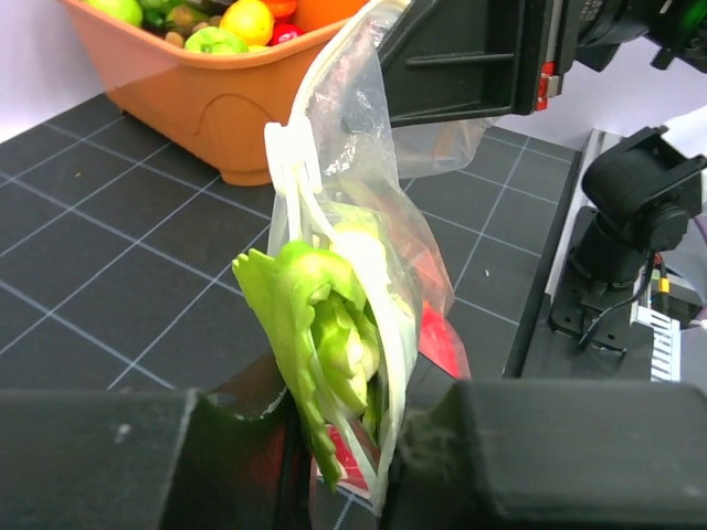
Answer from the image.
Comparing how far the point at (198, 470) and the point at (160, 387) are from the camera, the farther is the point at (160, 387).
Of the point at (493, 490) and the point at (451, 258), the more remote from the camera is the point at (451, 258).
The z-distance from the camera to the point at (260, 182) is 535mm.
Comparing how far the point at (24, 210) and the point at (30, 145) are from the camera, the nearer is the point at (24, 210).
